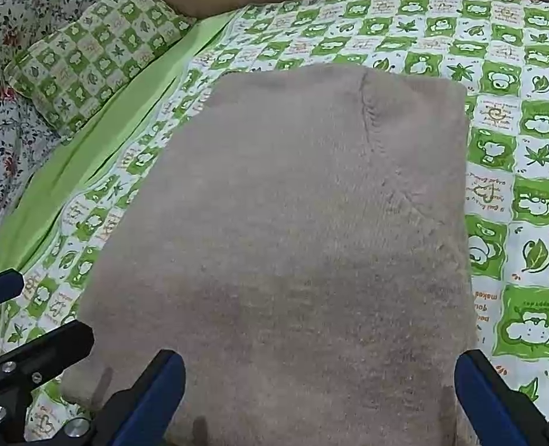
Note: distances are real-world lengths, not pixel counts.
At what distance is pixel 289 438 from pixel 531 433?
0.342ft

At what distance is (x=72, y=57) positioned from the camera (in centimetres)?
56.9

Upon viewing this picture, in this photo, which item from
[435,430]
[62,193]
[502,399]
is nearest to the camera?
[502,399]

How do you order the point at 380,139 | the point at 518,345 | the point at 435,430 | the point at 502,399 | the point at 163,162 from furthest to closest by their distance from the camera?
1. the point at 163,162
2. the point at 380,139
3. the point at 518,345
4. the point at 435,430
5. the point at 502,399

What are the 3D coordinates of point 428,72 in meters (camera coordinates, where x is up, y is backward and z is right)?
(0.152, -0.316, 0.146)

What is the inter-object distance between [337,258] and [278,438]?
0.087 meters

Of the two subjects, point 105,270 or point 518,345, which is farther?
point 105,270

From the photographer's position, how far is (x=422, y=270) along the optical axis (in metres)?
0.152

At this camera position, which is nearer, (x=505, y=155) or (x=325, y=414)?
(x=325, y=414)

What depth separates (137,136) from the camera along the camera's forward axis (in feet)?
1.515

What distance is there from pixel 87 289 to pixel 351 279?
165 millimetres

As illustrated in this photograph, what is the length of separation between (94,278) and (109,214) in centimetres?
17.1

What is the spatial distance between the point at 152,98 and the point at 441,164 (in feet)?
1.536

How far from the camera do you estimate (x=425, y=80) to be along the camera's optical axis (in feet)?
0.799

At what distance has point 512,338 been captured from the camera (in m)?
0.153

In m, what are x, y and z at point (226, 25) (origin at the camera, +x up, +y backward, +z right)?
(0.347, -0.572, -0.092)

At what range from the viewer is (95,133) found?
54.8 centimetres

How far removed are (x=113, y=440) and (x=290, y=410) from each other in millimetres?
92

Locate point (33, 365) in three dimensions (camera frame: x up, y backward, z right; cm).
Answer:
(-4.4, -9.5, -8.2)

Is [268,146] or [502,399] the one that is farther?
[268,146]

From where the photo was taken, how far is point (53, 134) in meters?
0.613

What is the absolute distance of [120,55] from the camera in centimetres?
61.2

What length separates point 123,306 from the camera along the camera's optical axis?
197 mm
